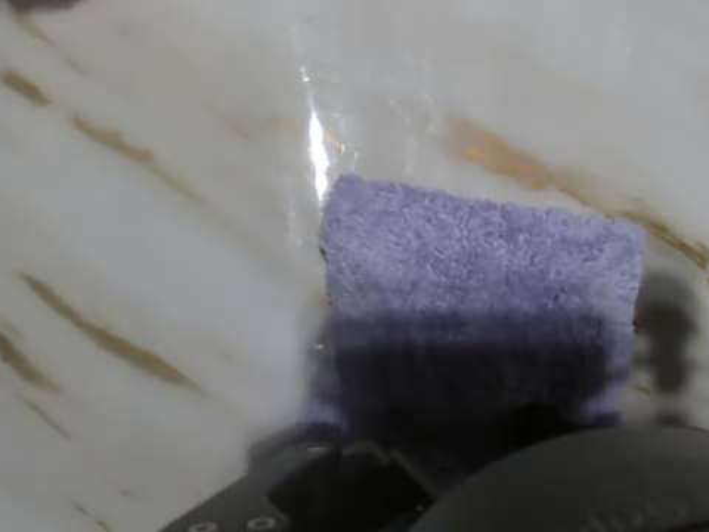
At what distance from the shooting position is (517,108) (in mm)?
236

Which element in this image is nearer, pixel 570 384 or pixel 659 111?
pixel 570 384

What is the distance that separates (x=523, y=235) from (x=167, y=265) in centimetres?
12.2

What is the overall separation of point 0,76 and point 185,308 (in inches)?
4.02

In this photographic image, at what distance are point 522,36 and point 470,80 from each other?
24 mm

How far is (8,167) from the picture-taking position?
0.764ft

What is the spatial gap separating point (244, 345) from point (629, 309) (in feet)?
0.421

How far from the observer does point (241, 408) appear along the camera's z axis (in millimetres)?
237

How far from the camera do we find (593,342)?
203 mm

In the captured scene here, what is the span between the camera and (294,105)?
23.4 cm

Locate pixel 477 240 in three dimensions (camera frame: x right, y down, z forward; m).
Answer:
(0.036, -0.008, 0.197)

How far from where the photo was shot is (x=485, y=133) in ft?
0.775

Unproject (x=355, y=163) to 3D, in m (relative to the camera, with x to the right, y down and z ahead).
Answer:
(0.000, -0.036, 0.235)

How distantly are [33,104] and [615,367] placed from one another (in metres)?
0.212

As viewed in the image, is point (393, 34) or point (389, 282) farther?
point (393, 34)

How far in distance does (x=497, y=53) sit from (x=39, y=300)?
0.182 meters

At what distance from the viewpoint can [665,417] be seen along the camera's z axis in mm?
240

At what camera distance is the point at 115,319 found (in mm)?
235

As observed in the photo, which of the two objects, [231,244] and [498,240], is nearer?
[498,240]

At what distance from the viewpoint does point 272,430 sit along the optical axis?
0.238 m

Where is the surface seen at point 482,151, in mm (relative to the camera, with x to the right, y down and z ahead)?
(45, -40, 236)
